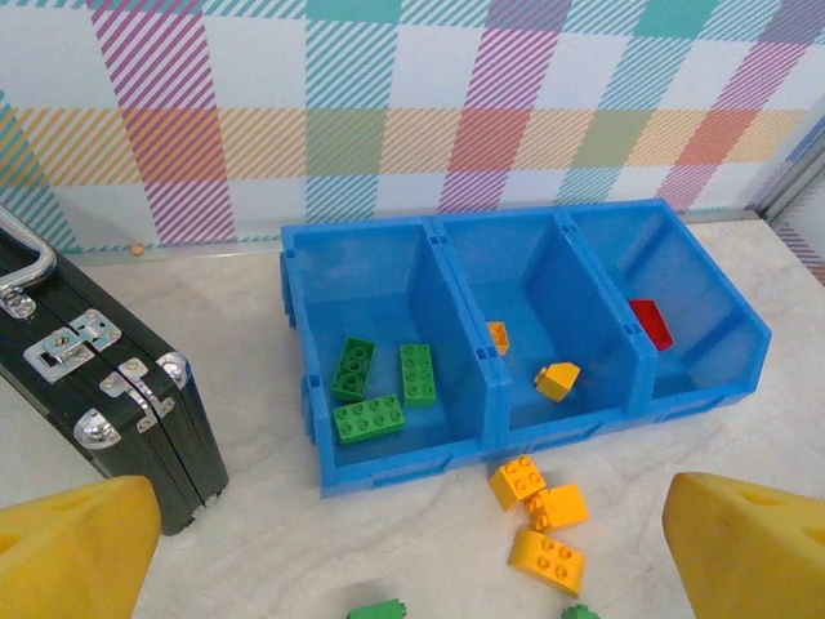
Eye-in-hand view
Would the yellow lego seen at (545, 560) get closer to the centre if the camera's view shifted left? Format: JSON
Answer: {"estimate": "no"}
In an upside-down mirrored copy of this picture, flipped only top to bottom, which half holds the black case seen at (110, 386): left or right? Format: JSON
Answer: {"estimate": "left"}
